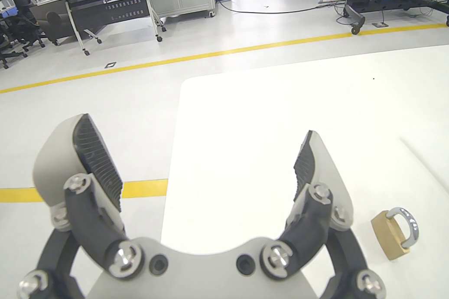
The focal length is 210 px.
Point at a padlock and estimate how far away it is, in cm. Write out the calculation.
Location: (392, 236)
Opposite edges: (386, 210), (407, 252)
Apparent span = sqrt((407 - 386)^2 + (252 - 210)^2) = 47 px
Physical span: about 4.3 cm
Depth = focal length * physical span / apparent span = 210 * 4.3 / 47 = 19.2 cm
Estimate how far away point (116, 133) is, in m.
1.522
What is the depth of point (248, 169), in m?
0.321
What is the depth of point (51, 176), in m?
0.084
